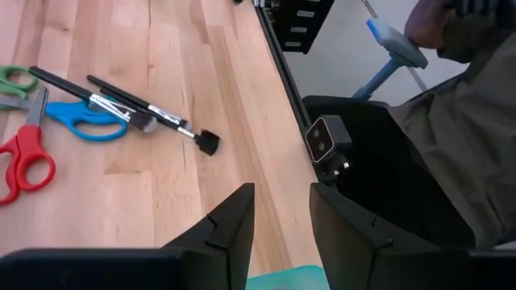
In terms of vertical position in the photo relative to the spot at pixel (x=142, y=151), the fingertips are further down.
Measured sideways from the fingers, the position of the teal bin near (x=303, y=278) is 28mm to the right.
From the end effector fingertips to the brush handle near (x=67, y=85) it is 281mm.
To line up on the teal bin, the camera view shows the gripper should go down.
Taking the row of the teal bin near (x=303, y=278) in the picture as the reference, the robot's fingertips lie above it.
